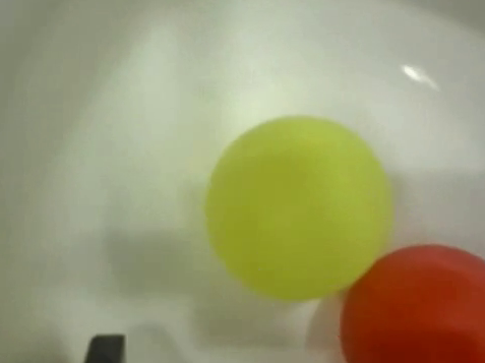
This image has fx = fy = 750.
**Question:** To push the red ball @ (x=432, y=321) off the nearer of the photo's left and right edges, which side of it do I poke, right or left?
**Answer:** left

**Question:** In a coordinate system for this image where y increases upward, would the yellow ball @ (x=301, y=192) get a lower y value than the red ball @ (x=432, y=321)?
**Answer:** no

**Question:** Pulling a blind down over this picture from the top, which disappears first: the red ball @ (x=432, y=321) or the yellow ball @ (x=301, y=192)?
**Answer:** the yellow ball

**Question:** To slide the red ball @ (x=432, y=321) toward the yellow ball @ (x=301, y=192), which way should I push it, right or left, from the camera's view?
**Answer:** left

